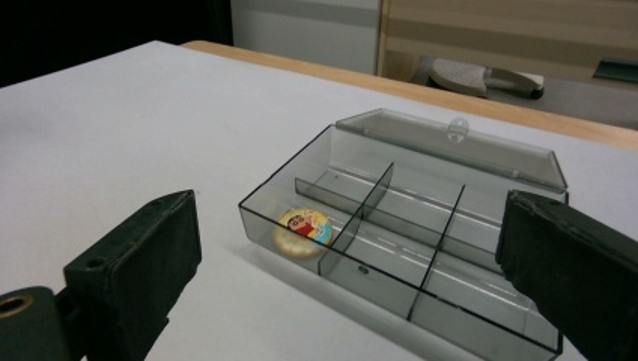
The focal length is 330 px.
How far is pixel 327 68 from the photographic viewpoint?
56.7cm

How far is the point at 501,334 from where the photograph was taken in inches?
5.97

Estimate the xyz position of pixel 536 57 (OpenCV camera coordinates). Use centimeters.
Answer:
(81.2, -45.9, 120.2)

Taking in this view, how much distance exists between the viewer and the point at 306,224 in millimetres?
244

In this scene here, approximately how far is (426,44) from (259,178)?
133.7 centimetres

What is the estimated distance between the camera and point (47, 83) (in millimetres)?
490

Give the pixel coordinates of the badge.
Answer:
(303, 229)

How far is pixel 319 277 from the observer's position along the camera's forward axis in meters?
0.218

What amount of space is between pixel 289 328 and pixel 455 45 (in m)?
1.433

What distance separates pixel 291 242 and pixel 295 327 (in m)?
0.049

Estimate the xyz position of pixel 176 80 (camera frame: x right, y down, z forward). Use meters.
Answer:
(-0.210, -0.151, 0.486)

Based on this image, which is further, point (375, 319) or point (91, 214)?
point (91, 214)

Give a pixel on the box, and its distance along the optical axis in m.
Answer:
(407, 226), 0.226 m

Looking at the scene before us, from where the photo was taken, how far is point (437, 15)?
1305 mm

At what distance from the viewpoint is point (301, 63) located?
23.05 inches

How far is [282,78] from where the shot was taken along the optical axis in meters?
0.481

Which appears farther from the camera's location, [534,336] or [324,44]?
[324,44]

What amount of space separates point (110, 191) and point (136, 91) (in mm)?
230

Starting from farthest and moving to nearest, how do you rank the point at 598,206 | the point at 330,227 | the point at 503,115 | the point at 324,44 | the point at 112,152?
the point at 324,44 → the point at 503,115 → the point at 112,152 → the point at 598,206 → the point at 330,227
